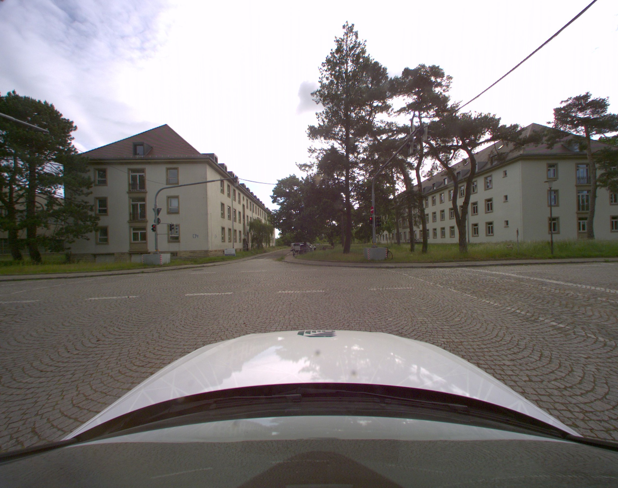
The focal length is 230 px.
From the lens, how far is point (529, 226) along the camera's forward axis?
29783 millimetres

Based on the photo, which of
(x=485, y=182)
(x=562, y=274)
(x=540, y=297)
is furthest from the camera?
(x=485, y=182)

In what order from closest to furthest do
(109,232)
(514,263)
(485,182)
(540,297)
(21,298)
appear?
1. (540,297)
2. (21,298)
3. (514,263)
4. (109,232)
5. (485,182)

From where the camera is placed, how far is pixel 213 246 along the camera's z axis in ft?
96.9

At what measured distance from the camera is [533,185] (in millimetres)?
29821

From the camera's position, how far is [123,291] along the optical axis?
824 cm

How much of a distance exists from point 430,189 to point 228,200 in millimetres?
44856

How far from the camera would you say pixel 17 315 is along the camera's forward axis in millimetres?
5715

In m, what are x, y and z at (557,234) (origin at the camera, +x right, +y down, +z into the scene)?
(31.55, -1.05, 29.93)

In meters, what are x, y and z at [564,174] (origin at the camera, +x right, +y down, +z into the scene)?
(32.59, -8.75, 30.00)

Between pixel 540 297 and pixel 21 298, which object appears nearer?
pixel 540 297

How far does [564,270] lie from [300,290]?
498 inches

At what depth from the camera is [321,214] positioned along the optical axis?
21204mm

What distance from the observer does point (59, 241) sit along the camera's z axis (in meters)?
22.9

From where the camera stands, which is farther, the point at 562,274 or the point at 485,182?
the point at 485,182

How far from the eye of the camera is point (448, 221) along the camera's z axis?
4535 cm

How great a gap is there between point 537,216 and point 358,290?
3573 centimetres

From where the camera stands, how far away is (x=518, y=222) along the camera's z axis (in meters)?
30.5

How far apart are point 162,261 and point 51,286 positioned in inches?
353

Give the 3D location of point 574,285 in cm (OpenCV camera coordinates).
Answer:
(839, 136, 743)

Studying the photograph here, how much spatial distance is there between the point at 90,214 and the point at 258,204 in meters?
33.7

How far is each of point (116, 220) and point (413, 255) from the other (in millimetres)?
33256

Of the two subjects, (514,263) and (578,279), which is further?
(514,263)
